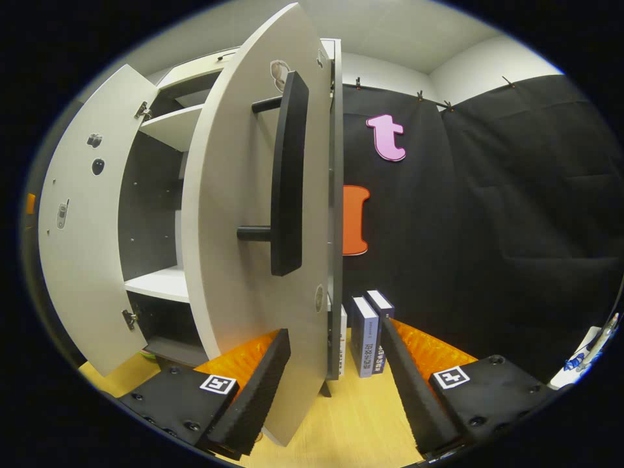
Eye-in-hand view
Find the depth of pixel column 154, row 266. 492 millimetres
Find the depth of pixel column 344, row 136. 811 millimetres
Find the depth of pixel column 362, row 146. 814 millimetres
